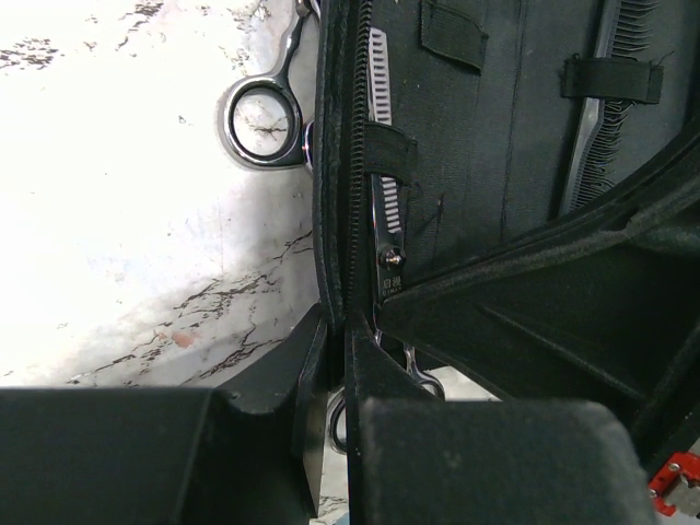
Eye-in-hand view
Distance the end effector must still advance to come level with the strap @ x=620, y=79? 119 millimetres.
How far does the TCP still need to travel forward to reach the level of the plain scissors @ x=295, y=152? 38 millimetres.
Does the strap @ x=620, y=79 lie on the left-hand or right-hand side of the gripper? Right.
Which way should the end effector shift to line up with the plain scissors @ x=295, y=152, left or right? Left.
